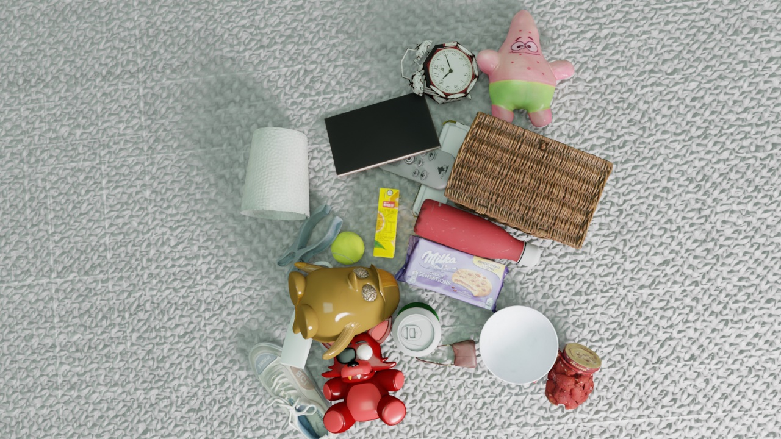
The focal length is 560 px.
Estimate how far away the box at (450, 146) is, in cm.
111.5
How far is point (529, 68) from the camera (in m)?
1.04
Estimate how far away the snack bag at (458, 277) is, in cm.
109.2
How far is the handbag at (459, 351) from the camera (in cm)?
110.2
